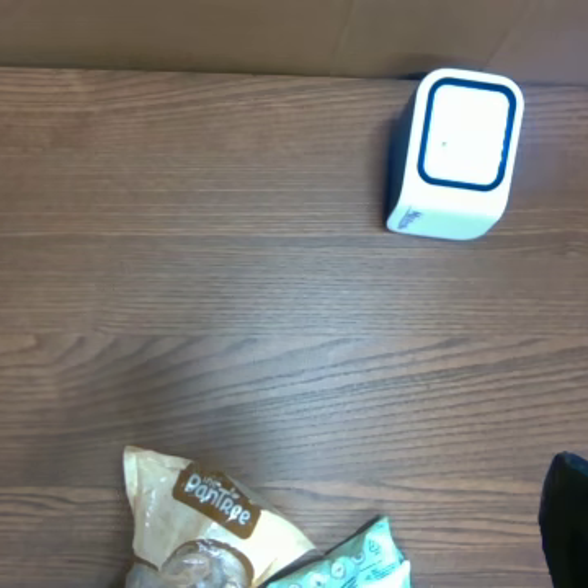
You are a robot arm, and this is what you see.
The forward distance from the fingertips along the gripper's axis to the scanner at pixel (454, 154) is 14.3 inches.
The lateral offset of the scanner at pixel (454, 154) from the gripper fingertips is 6.4 inches right.
